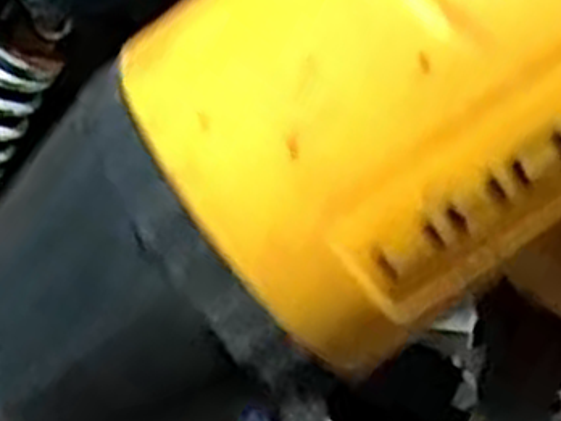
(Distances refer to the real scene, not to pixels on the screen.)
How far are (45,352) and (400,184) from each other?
5.5 cm

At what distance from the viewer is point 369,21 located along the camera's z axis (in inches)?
6.20

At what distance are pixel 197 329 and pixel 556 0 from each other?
6.3cm

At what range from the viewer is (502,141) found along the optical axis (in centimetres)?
15.8

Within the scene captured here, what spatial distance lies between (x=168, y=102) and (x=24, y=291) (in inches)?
1.35

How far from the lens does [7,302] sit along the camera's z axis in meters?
0.17

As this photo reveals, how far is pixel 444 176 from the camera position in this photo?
0.524 ft

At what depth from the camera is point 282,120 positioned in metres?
0.16

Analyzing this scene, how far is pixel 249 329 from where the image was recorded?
0.539 ft

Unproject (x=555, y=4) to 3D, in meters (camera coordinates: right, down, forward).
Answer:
(0.034, -0.026, 0.152)

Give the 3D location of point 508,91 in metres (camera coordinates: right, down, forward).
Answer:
(0.029, -0.015, 0.156)

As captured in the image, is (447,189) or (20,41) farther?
(20,41)

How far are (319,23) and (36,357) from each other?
0.06m

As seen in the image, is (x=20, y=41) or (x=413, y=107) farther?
(x=20, y=41)

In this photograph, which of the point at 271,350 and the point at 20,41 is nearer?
the point at 271,350

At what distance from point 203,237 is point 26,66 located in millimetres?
358

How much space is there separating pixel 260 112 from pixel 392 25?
0.02 m

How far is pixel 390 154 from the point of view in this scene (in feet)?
0.52

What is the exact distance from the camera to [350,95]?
0.16 m

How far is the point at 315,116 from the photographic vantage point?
15.8 centimetres

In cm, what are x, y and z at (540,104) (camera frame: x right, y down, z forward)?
(3.3, -1.4, 15.6)
